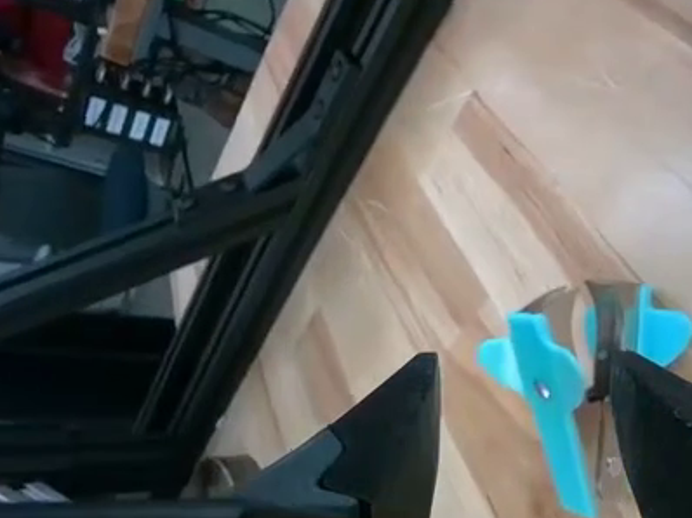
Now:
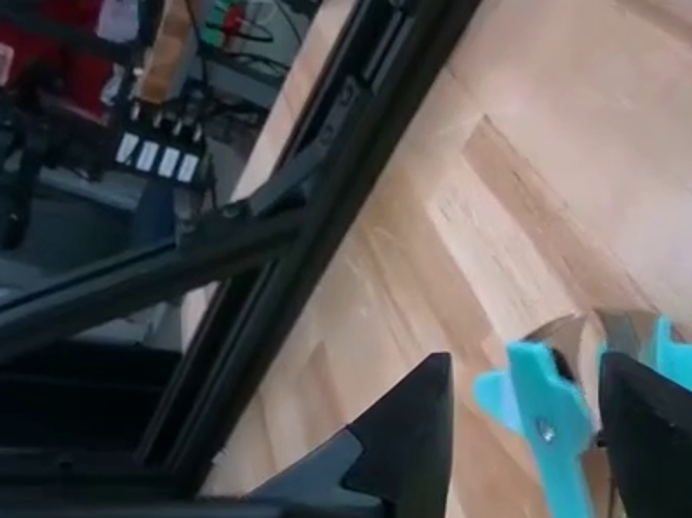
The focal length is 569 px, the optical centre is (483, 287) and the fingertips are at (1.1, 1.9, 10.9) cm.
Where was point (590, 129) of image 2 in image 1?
[577, 110]
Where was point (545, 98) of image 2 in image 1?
[533, 78]
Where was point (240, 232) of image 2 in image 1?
[237, 206]
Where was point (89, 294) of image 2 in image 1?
[88, 272]
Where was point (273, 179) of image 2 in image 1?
[265, 153]
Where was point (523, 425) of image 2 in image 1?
[523, 386]
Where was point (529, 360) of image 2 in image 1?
[527, 329]
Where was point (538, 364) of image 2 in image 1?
[536, 332]
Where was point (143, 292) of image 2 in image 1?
[141, 268]
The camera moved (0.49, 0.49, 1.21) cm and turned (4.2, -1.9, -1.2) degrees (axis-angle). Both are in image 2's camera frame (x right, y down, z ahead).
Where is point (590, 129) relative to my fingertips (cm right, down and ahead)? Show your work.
Match in image 1: (577, 110)
Lens distortion: small
Corrected for the turn = (577, 110) rotated by (-4.2, 1.9, 1.2) degrees = (598, 156)
Shift in y = 156 - 129 = 27 px
Pixels from centre = 156 - 287 = -131 px
Depth = (focal length · move down - pixels from centre · move ahead) / shift = (569 · 0.49 - (-131) · 1.21) / 27 = (278.81 - (-158.51)) / 27 = 437.32 / 27 = 16.2 cm
Right of the camera = (x - centre x) · depth / focal length = (590 - 483) · 16.2 / 569 = 3.0 cm
Down from the camera = (y - centre y) · depth / focal length = (129 - 287) · 16.2 / 569 = -4.5 cm
Offset = (right, down, depth) - fingertips = (3.0, -4.5, 16.2) - (1.1, 1.9, 10.9) = (1.9, -6.4, 5.3) cm
Between the fingers? no
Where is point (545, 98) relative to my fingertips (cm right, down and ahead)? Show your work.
Match in image 1: (533, 78)
Lens distortion: small
Corrected for the turn = (533, 78) rotated by (-4.2, 1.9, 1.2) degrees = (555, 125)
Shift in y = 125 - 98 = 27 px
Pixels from centre = 125 - 287 = -162 px
Depth = (focal length · move down - pixels from centre · move ahead) / shift = (569 · 0.49 - (-162) · 1.21) / 27 = (278.81 - (-196.02)) / 27 = 474.83 / 27 = 17.6 cm
Right of the camera = (x - centre x) · depth / focal length = (545 - 483) · 17.6 / 569 = 1.9 cm
Down from the camera = (y - centre y) · depth / focal length = (98 - 287) · 17.6 / 569 = -5.8 cm
Offset = (right, down, depth) - fingertips = (1.9, -5.8, 17.6) - (1.1, 1.9, 10.9) = (0.8, -7.7, 6.7) cm
Between the fingers? no
